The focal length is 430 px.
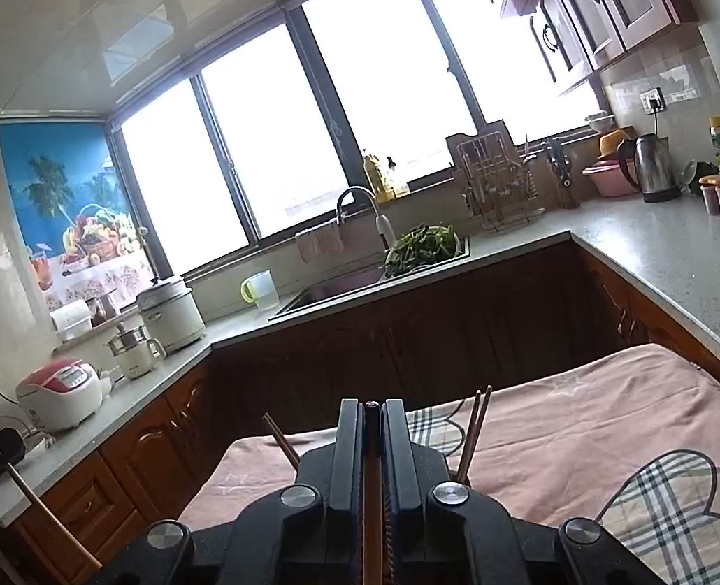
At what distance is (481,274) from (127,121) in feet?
7.762

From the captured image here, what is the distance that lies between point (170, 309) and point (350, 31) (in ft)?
5.379

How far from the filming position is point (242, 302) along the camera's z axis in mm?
2268

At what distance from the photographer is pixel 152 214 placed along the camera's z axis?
247.2cm

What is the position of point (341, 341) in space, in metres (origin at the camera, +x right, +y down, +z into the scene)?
(-0.067, 0.177, 1.554)

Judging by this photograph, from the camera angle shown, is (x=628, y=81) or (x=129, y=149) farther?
(x=129, y=149)

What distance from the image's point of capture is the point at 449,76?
74.93 inches

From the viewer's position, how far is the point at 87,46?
147.2 cm

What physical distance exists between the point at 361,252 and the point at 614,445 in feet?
5.389

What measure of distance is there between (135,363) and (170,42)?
1.659 m

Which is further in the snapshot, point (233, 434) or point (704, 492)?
point (233, 434)

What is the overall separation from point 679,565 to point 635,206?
1291 mm

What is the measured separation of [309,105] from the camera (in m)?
2.098

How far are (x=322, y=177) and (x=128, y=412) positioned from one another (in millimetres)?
1494

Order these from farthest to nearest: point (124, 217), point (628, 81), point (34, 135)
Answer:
point (124, 217) > point (34, 135) > point (628, 81)

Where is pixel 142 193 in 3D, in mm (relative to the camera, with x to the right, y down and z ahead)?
(-1376, -631, 2429)

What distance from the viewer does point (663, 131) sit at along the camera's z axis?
125.3 centimetres

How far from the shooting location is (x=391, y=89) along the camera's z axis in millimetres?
1988

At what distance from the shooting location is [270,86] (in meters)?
2.114

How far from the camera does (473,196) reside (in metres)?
1.654

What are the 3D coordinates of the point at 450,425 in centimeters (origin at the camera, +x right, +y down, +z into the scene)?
(13.6, 20.1, 61.9)

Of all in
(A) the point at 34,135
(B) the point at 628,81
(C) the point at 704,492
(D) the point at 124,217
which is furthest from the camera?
(D) the point at 124,217

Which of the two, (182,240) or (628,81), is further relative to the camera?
(182,240)
